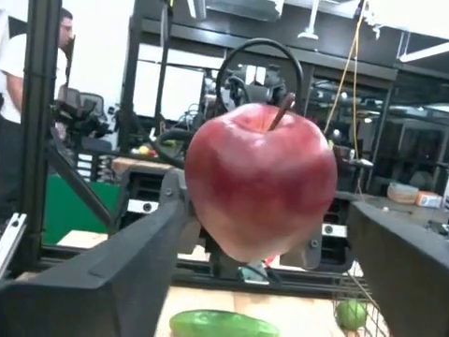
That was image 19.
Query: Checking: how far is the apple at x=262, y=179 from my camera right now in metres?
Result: 0.11
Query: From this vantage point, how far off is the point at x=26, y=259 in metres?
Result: 0.55
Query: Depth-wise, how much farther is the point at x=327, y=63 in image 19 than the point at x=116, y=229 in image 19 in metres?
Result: 4.19
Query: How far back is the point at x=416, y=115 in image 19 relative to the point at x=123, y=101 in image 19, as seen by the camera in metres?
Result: 2.66
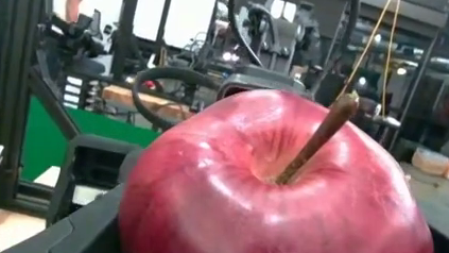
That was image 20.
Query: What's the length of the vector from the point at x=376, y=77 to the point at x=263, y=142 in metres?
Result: 5.03
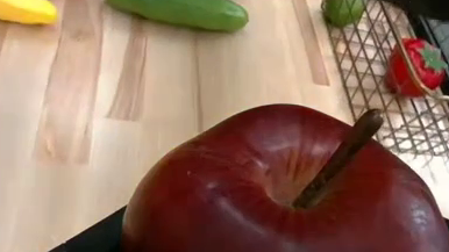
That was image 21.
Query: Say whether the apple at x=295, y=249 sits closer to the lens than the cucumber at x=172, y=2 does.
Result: yes
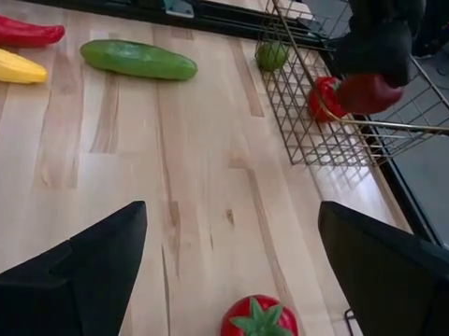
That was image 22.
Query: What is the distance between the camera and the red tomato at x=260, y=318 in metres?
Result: 0.25
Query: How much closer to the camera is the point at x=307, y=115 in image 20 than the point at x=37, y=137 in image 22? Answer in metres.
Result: 0.26
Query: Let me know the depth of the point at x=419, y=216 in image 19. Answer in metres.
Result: 4.34
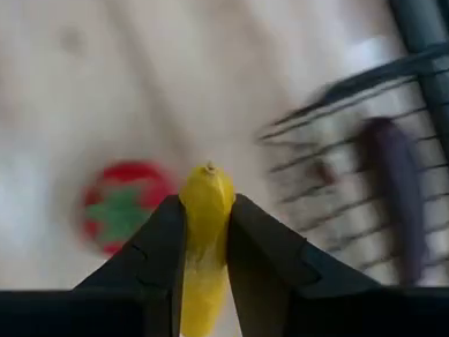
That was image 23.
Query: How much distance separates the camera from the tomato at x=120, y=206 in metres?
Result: 0.22
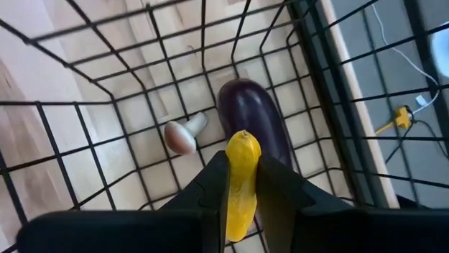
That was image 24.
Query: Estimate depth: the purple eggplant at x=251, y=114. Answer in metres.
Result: 0.16
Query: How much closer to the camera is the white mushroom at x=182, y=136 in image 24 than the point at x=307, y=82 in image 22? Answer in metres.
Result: 0.40
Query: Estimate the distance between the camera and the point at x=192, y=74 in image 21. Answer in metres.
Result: 0.41
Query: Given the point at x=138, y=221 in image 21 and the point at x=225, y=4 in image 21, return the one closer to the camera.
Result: point at x=138, y=221 in image 21
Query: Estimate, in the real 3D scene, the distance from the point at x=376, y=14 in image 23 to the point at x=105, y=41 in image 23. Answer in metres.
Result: 0.25
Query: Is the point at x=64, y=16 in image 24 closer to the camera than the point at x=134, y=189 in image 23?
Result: yes
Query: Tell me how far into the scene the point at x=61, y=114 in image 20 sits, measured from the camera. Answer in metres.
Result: 0.52
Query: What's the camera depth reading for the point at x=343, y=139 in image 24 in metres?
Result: 0.20
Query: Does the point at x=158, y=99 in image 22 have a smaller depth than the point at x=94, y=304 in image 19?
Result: no
